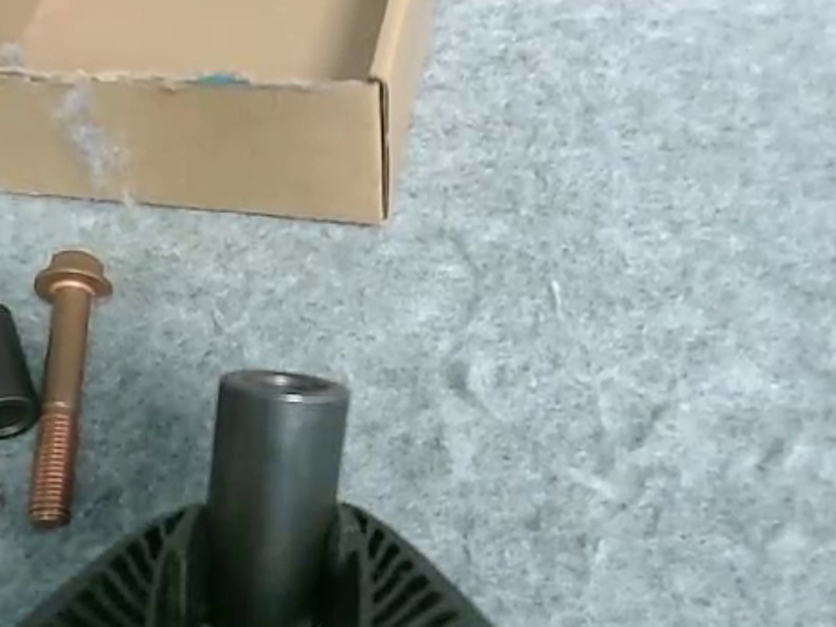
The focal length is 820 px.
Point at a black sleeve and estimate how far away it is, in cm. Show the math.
Pixel: (273, 471)
Endpoints: (207, 499), (332, 513)
Size in the image = √((332 − 207)² + (513 − 499)²) = 126 px
Actual size ≈ 1.9 cm
Distance = focal length × actual size ÷ size in the image = 820 × 1.9 ÷ 126 = 12.4 cm
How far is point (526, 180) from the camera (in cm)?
24.1
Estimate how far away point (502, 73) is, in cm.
26.6
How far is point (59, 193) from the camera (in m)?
0.252
